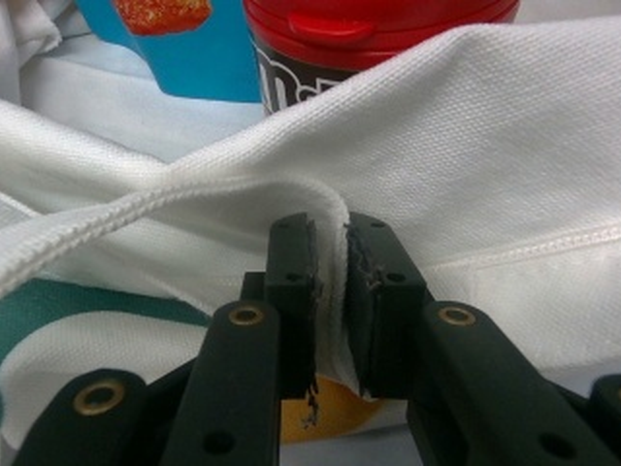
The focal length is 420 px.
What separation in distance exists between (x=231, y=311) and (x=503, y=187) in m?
0.075

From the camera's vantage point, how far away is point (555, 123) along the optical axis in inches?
3.70

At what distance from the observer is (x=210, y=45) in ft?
0.511

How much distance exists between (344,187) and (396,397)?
44 mm

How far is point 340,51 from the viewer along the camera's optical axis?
86mm

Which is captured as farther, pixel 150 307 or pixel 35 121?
pixel 150 307

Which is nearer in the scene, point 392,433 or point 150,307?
point 392,433

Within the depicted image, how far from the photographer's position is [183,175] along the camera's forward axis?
0.262ft

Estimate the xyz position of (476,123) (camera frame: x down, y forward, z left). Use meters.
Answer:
(-0.024, 0.094, -0.036)

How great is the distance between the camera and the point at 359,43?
3.30 inches

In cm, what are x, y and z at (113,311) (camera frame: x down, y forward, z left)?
(2.2, 11.2, 5.4)

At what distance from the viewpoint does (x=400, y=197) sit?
97 millimetres

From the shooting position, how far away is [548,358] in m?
0.094

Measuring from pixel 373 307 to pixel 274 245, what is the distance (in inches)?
0.91

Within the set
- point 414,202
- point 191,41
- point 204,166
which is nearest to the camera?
point 204,166

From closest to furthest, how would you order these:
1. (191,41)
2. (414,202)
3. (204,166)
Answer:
(204,166) < (414,202) < (191,41)

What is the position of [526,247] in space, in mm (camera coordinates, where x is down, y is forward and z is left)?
(4, 106, -53)

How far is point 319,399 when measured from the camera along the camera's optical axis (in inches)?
3.54

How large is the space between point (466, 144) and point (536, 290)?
0.037 metres

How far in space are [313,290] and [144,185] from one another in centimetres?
3.9

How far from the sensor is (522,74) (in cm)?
8.8

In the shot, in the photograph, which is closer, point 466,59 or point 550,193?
point 466,59
